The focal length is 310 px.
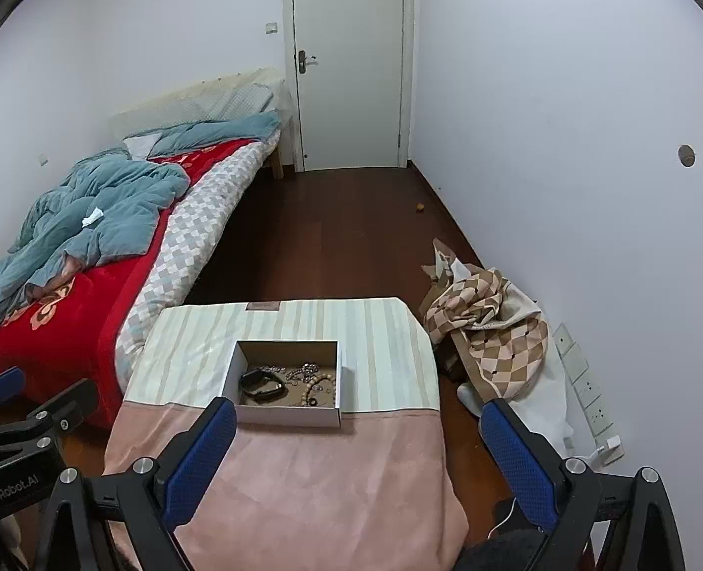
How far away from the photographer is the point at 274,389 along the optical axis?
1.580 ft

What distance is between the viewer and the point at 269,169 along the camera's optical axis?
2.40m

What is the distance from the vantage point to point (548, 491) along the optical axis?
55 millimetres

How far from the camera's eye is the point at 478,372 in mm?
752

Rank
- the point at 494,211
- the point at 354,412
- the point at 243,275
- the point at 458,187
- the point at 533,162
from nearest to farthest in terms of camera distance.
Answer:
the point at 354,412
the point at 533,162
the point at 494,211
the point at 243,275
the point at 458,187

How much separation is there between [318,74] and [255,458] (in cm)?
237.1

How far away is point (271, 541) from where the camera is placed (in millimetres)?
295

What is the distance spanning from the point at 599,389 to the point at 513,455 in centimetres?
80.1

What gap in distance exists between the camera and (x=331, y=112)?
2.10 m

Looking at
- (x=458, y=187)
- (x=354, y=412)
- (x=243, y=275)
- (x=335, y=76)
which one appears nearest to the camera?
(x=354, y=412)

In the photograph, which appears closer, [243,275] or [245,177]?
[245,177]

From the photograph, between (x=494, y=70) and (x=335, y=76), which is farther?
(x=335, y=76)

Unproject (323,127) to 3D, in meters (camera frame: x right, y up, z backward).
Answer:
(-0.226, 1.254, -2.187)

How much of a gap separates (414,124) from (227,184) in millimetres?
1623

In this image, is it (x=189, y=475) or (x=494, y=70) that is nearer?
(x=189, y=475)

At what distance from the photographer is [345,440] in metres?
0.42

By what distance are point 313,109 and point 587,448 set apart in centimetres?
253.7

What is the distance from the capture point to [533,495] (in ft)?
0.20

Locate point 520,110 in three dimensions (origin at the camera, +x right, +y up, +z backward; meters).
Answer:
(0.581, 0.631, -0.825)

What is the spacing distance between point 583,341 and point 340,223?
140.0 cm

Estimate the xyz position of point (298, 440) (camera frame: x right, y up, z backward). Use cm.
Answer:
(-8.3, -23.5, -41.9)

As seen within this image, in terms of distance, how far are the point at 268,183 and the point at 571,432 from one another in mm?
2436

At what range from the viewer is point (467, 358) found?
0.79m
